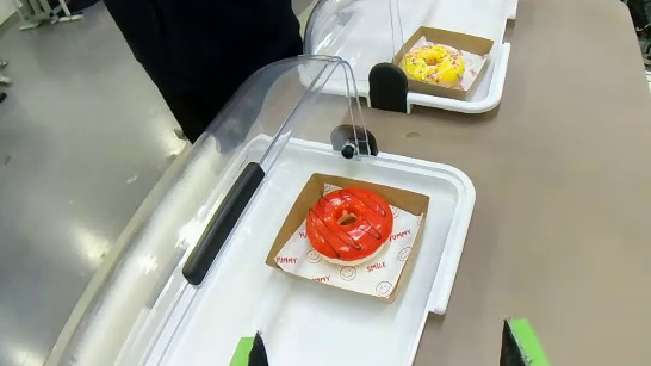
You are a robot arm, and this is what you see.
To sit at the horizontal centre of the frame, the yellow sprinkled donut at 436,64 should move left.
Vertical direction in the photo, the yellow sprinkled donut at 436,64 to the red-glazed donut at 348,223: down.
